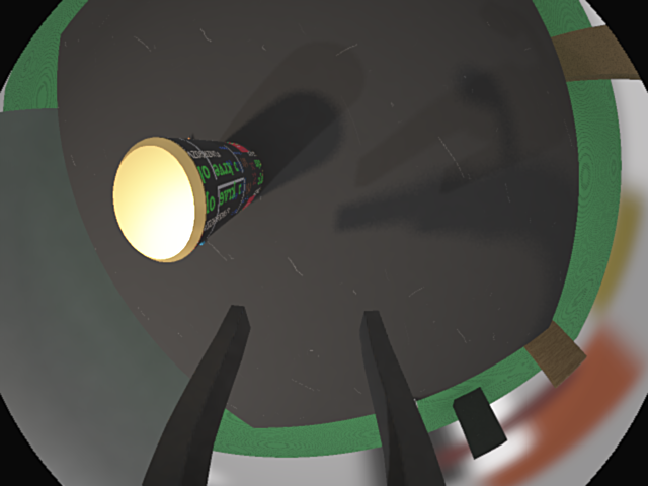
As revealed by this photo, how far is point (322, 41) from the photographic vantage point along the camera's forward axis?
0.485ft

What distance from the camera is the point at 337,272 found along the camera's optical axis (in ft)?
0.78

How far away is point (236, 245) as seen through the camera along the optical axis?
22.4cm

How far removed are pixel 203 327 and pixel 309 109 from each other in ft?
1.00

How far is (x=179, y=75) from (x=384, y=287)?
0.33 metres

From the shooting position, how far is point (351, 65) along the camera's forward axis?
15.9cm

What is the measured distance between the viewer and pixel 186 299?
0.25 meters

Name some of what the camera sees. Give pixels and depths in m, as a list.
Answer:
- can [182,192]: 0.083 m

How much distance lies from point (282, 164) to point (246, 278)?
132 millimetres

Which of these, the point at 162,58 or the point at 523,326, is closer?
the point at 162,58

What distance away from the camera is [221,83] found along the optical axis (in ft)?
0.52

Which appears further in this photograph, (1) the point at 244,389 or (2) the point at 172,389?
(2) the point at 172,389

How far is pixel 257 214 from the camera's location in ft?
0.69

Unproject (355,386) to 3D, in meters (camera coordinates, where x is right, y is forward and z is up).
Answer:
(0.056, 0.329, -0.250)

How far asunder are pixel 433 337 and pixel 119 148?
505mm

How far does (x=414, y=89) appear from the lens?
16.7cm

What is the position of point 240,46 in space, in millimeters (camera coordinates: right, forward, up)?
(-81, 145, 192)

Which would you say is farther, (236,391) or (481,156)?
(236,391)
